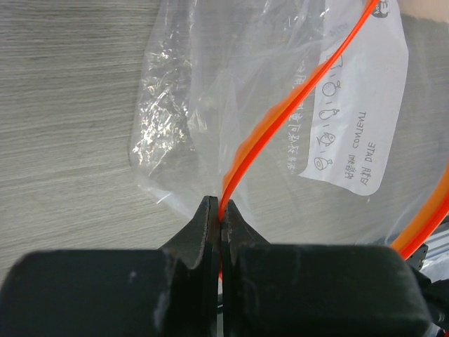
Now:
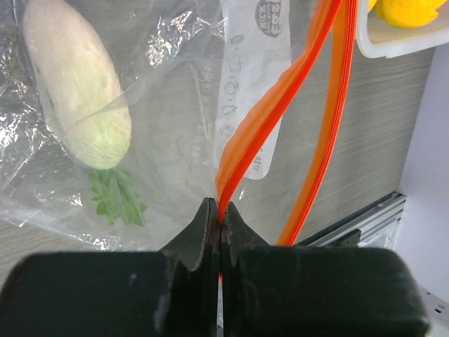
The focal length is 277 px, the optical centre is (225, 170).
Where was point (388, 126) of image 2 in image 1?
out of view
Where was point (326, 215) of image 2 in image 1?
[389, 222]
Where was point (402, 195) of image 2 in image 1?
out of view
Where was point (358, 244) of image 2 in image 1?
[423, 261]
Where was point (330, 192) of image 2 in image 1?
[395, 197]
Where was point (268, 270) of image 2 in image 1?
on the gripper
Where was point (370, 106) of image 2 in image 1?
out of view
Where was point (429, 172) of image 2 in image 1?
out of view
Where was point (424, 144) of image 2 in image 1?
out of view
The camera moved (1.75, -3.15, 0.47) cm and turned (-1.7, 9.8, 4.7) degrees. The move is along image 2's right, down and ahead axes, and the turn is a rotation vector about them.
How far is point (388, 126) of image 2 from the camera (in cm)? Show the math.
In image 1: out of view, so can't triangulate
Estimated depth ≈ 56.9 cm
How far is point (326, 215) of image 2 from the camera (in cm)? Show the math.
In image 1: (389, 222)
Lens distortion: small
Without the rotation = (389, 222) rotated by (1.7, -9.8, -4.7) degrees = (333, 199)
Parallax in y = 199 − 215 = -16 px
Pixels from centre = 199 − 170 = 29 px
Depth = (focal length × move down − pixels from centre × move ahead) ÷ parallax = (277 × (-3.15) − 29 × 0.47) ÷ (-16) = (-872.55 − 13.63) ÷ (-16) = -886.18 ÷ (-16) = 55.4 cm
